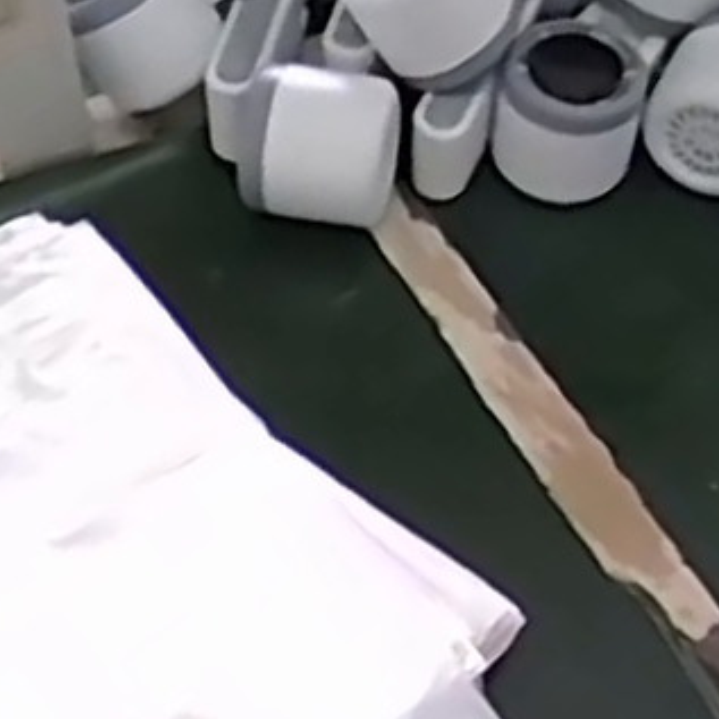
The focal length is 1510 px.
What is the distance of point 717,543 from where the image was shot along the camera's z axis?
0.539m

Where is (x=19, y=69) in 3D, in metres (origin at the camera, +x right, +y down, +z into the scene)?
(-0.128, -0.109, 0.576)

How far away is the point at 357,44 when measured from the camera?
604 mm

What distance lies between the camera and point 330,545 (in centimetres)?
46.5

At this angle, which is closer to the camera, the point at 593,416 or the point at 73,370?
the point at 73,370

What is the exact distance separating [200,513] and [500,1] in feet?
0.843

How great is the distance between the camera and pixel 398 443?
1.821 feet

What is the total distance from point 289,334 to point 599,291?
4.78 inches

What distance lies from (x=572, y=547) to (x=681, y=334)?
99mm

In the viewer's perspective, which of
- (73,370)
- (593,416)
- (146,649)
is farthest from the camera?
(593,416)

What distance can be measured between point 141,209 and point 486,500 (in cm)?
18.4

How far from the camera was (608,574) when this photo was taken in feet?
1.699

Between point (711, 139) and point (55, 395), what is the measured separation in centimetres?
28.1

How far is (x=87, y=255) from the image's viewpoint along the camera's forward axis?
52.4cm

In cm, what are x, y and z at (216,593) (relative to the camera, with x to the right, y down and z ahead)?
(-4.2, 6.8, 44.5)

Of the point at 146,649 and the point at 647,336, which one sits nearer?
the point at 146,649

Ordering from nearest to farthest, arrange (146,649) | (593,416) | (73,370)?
(146,649) < (73,370) < (593,416)

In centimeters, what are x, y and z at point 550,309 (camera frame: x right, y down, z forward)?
(7.4, -1.9, 57.8)

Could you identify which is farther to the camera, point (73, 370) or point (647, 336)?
point (647, 336)

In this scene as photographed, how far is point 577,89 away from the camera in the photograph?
1.970 ft

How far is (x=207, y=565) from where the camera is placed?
17.65 inches

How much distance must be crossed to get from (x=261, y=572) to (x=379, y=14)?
0.243 meters

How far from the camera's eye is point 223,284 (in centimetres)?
59.7
